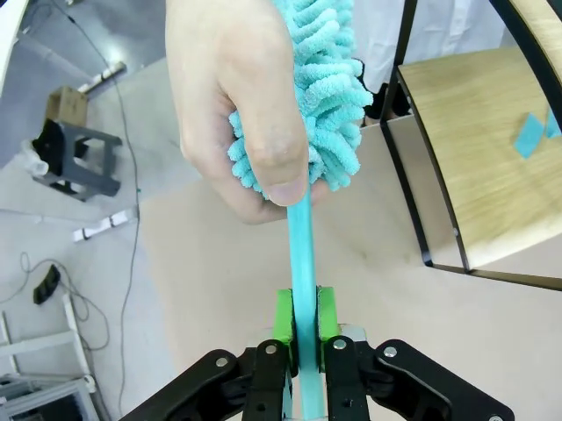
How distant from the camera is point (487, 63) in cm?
24.9

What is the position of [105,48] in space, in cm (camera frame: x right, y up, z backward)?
(-122.4, 114.9, -172.5)

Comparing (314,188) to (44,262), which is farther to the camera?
(44,262)

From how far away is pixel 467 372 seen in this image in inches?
14.26

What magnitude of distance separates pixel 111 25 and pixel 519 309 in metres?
2.575

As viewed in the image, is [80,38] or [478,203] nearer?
[478,203]

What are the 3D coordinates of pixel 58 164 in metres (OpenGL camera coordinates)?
(-1.013, 0.233, -1.162)

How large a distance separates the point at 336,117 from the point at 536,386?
52.2 cm

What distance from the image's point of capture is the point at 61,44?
1855 millimetres

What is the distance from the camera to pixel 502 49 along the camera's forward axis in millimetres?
248

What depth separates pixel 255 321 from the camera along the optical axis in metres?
0.429

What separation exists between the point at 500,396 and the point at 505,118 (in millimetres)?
394

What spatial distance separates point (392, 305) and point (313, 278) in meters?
0.312

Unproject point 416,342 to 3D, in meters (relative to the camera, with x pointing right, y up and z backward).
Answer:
(0.179, -0.171, -0.384)

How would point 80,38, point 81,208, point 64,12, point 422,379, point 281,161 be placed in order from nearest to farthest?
point 422,379 → point 281,161 → point 81,208 → point 80,38 → point 64,12

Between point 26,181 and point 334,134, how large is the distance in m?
2.450

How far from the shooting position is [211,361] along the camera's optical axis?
0.317 ft

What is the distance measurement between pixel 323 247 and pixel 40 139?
1.419m

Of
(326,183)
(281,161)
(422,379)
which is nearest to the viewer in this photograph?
(422,379)

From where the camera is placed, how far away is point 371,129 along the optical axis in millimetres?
429

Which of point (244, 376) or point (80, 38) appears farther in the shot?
point (80, 38)

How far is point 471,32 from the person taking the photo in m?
0.429

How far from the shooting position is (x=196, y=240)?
459 mm
